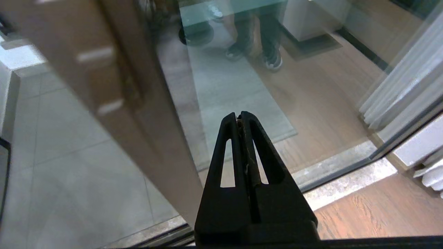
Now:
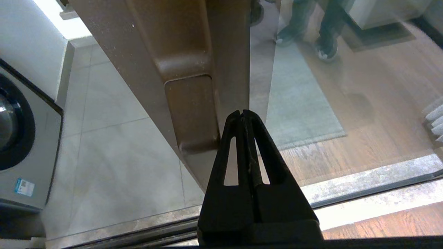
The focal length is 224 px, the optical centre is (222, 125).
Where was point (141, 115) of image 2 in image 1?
[100, 138]
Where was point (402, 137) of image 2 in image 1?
[343, 129]
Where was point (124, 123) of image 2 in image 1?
[82, 149]
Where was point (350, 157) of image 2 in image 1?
[303, 153]
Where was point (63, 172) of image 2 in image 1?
[14, 209]
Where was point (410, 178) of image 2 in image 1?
[354, 164]
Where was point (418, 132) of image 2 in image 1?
[355, 124]
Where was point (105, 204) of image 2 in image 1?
[66, 236]
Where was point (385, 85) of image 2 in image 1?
[324, 86]
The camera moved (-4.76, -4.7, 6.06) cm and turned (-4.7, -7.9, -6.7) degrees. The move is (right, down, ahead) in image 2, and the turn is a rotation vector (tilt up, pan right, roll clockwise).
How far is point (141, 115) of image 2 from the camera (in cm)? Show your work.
Match in image 1: (100, 138)
Lens distortion: small
With the camera's turn undone = (100, 138) rotated by (4.7, 7.9, 6.7) degrees = (138, 108)
Disparity in y = 108 - 115 = -7 px, too small to triangulate
Depth ≈ 141.6 cm
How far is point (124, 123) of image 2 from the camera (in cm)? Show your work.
Match in image 1: (82, 149)
Lens distortion: small
With the camera's turn undone = (82, 149) rotated by (4.7, 7.9, 6.7) degrees = (121, 116)
Disparity in y = 116 - 123 = -7 px, too small to triangulate
Depth ≈ 139.9 cm
